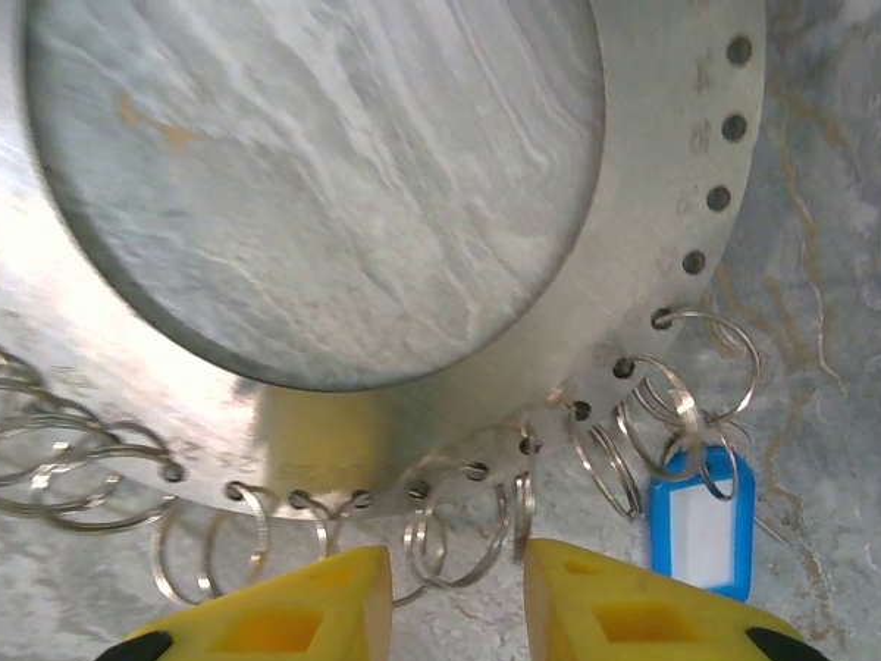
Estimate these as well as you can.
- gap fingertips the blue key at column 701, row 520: 2.4 inches.
